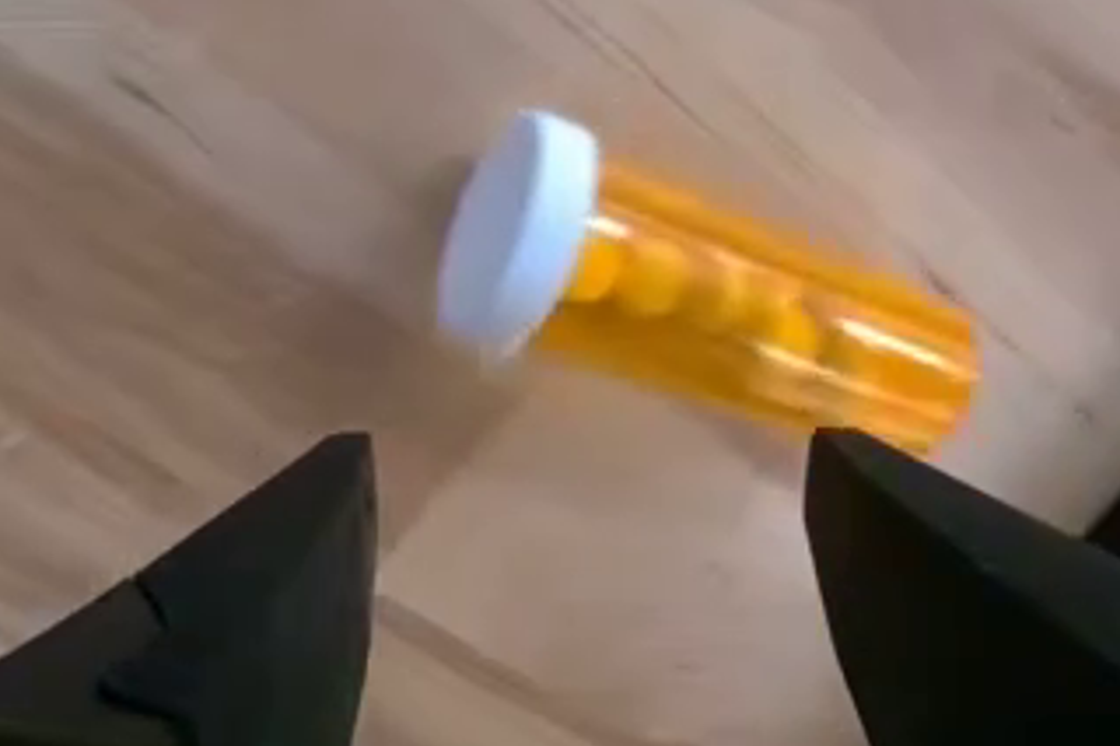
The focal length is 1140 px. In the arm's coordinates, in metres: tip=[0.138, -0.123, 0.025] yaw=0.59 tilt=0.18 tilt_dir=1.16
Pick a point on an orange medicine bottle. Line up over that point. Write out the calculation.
Orange medicine bottle: pixel (740, 323)
Spot straight below the gripper: (560, 380)
Offset right in the image ≈ 0.020 m
Offset up in the image ≈ 0.007 m
Image right, in the arm's axes = (cos(yaw), sin(yaw)) = (cos(0.59), sin(0.59)) = (0.831, 0.556)
Image up, in the arm's axes = (-sin(yaw), cos(yaw)) = (-0.556, 0.831)
Move = offset right × image right + offset up × image up = 0.020 × (0.831, 0.556) + 0.007 × (-0.556, 0.831) = (0.013, 0.017) m
Target = tip + move = (0.138, -0.123) + (0.013, 0.017) = (0.151, -0.106) m
Length of the move = √(0.013² + 0.017²) = 0.021 m
Lined up before moving (within 0.02 m)? 0.021 ≥ 0.02, so no
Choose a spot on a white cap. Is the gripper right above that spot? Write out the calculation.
White cap: pixel (516, 225)
Spot straight below the gripper: (560, 380)
Offset right in the image ≈ -0.007 m
Offset up in the image ≈ 0.022 m
Image right, in the arm's axes = (cos(yaw), sin(yaw)) = (cos(0.59), sin(0.59)) = (0.831, 0.556)
Image up, in the arm's axes = (-sin(yaw), cos(yaw)) = (-0.556, 0.831)
Move = offset right × image right + offset up × image up = -0.007 × (0.831, 0.556) + 0.022 × (-0.556, 0.831) = (-0.018, 0.014) m
Target = tip + move = (0.138, -0.123) + (-0.018, 0.014) = (0.120, -0.109) m
Length of the move = √((-0.018)² + 0.014²) = 0.023 m
Lined up (within 0.02 m)? 0.023 ≥ 0.02, so no
